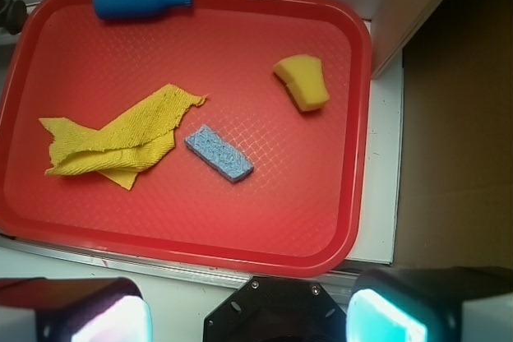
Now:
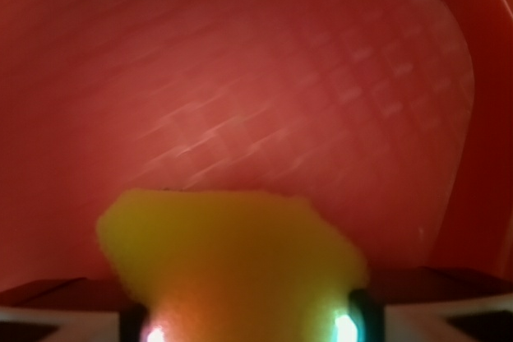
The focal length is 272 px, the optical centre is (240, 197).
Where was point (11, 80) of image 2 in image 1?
[220, 53]
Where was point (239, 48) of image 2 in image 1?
[280, 35]
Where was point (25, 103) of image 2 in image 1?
[226, 59]
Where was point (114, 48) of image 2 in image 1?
[248, 41]
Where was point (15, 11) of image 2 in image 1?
[214, 34]
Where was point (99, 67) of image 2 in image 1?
[245, 46]
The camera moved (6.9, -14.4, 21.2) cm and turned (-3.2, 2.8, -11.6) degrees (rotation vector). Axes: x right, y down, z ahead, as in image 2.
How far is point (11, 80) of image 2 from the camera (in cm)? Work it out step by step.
Match in image 1: (220, 53)
Lens distortion: too large to triangulate
Estimated depth ≈ 7.8 cm
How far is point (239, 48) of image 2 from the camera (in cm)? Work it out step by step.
Match in image 1: (280, 35)
Lens distortion: small
With the camera's turn undone = (280, 35) rotated by (3.2, -2.8, 11.6) degrees = (302, 26)
Disparity in x = 302 - 239 = 63 px
Pixels from centre = 302 - 240 = 62 px
Depth = (focal length · move right - pixels from centre · move ahead) / disparity = (272 · 6.9 - 62 · 21.2) / 63 = (1876.8 - 1314.4) / 63 = 562.4 / 63 = 8.9 cm
